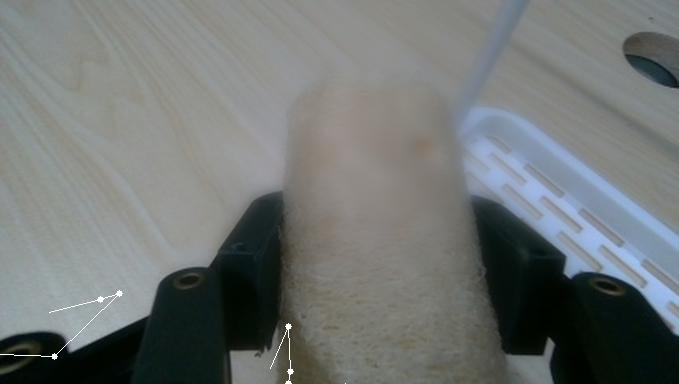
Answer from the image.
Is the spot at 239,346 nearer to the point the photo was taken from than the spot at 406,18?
yes

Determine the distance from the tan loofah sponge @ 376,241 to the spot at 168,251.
121 millimetres

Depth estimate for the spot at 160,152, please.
173 millimetres

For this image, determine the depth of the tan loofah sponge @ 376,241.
62 millimetres

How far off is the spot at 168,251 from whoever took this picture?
151 millimetres

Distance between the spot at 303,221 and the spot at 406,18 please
204 millimetres

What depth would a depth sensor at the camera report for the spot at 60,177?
166 millimetres

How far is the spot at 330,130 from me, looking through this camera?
72 millimetres

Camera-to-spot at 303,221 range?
69 millimetres

